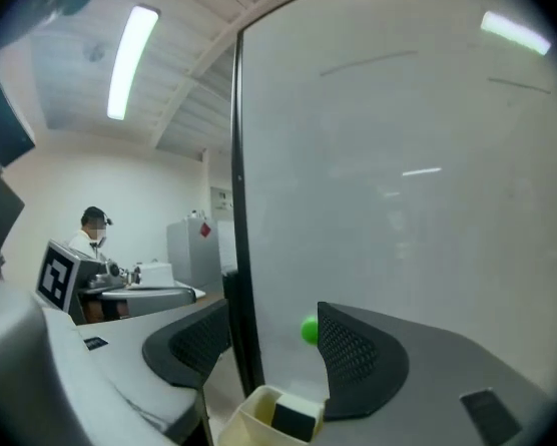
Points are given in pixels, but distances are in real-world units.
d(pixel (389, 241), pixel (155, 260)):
280.2 cm
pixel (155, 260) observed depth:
195.8 cm
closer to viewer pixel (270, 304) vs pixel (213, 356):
pixel (213, 356)
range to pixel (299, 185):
15.2 cm
